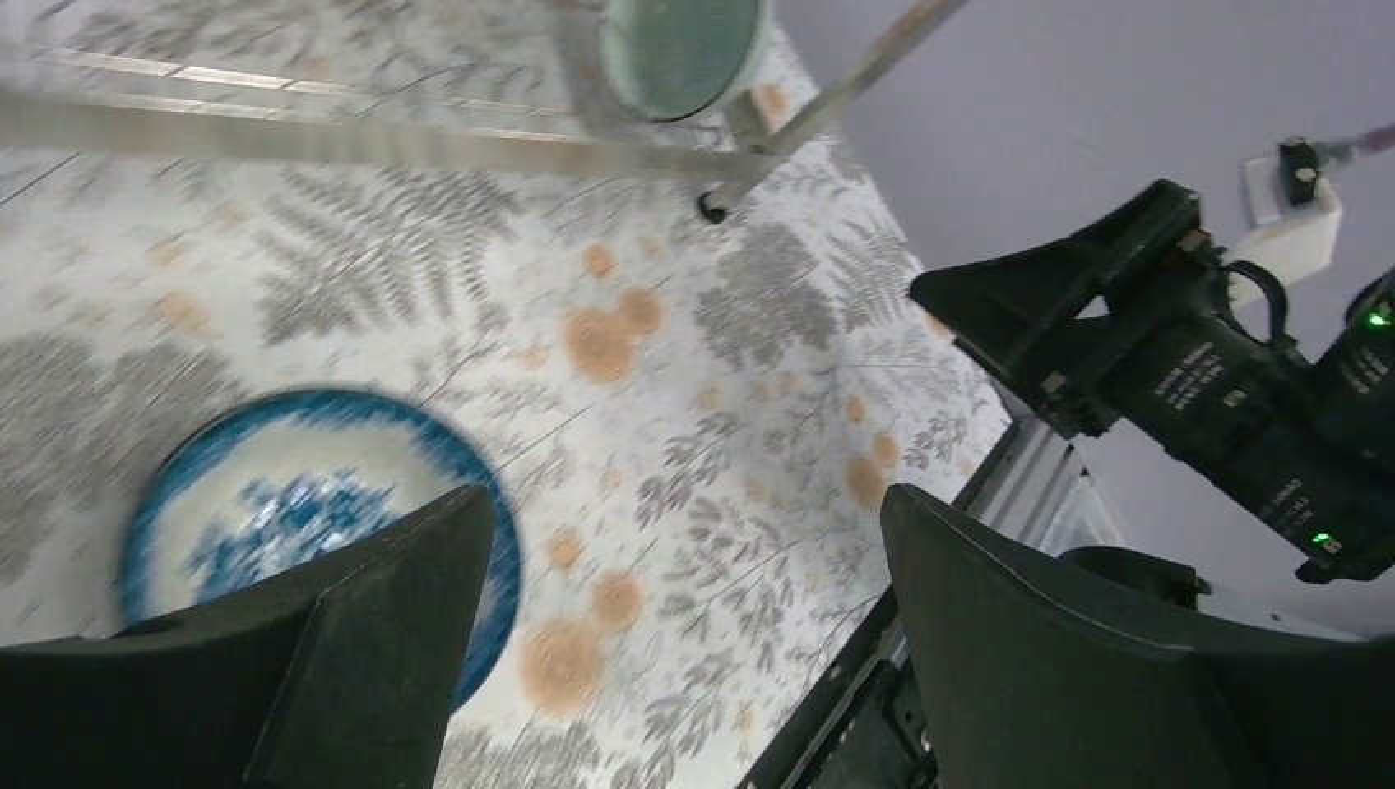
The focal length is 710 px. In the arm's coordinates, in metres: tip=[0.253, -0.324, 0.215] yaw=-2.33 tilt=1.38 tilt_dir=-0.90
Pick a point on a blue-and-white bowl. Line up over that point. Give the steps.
Blue-and-white bowl: pixel (316, 461)
Spot straight below the gripper: (405, 619)
Gap right in the image: about -0.053 m
Gap up in the image: about 0.045 m
Image right, in the arm's axes = (cos(yaw), sin(yaw)) = (cos(-2.33), sin(-2.33)) = (-0.688, -0.725)
Image up, in the arm's axes = (-sin(yaw), cos(yaw)) = (0.725, -0.688)
Move = gap right * image right + gap up * image up = -0.053 * (-0.688, -0.725) + 0.045 * (0.725, -0.688) = (0.069, 0.007) m
Goal = tip + move = (0.253, -0.324) + (0.069, 0.007) = (0.322, -0.317) m
Length of the move = sqrt(0.069^2 + 0.007^2) = 0.069 m
Lined up before the move (within 0.02 m)? 0.069 >= 0.02, so no
